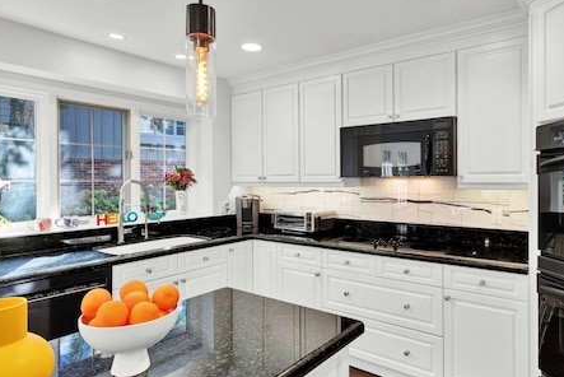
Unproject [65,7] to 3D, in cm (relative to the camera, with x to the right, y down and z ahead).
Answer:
(-122, -103, 235)

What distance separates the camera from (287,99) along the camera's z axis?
3546mm

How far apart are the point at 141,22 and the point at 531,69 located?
2293mm

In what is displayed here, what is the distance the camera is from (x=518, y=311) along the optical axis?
2.09 meters

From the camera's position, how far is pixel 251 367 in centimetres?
109

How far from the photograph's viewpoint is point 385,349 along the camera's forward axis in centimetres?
265

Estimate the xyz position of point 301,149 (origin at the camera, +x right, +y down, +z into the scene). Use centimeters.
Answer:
(18, -34, 345)

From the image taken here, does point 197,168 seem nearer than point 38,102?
No

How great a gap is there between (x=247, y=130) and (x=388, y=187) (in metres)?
1.50

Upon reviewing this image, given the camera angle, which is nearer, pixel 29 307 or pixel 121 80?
pixel 29 307

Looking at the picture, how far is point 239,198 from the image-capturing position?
386 cm

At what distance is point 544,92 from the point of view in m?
1.84

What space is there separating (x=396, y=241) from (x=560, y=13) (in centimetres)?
176

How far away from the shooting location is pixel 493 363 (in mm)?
2194

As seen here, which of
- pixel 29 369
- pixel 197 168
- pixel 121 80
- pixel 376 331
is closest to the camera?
pixel 29 369

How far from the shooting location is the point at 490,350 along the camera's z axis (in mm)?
2200

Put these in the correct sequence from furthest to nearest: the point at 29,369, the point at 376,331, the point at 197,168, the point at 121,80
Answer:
the point at 197,168, the point at 121,80, the point at 376,331, the point at 29,369

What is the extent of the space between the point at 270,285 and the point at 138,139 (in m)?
1.75

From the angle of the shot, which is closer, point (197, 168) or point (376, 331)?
point (376, 331)

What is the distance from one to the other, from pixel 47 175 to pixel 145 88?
986 millimetres

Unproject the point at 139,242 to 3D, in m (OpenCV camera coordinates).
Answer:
(-1.11, 0.42, 3.24)

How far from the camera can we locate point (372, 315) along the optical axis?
2.71 meters

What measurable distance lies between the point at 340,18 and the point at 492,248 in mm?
1820
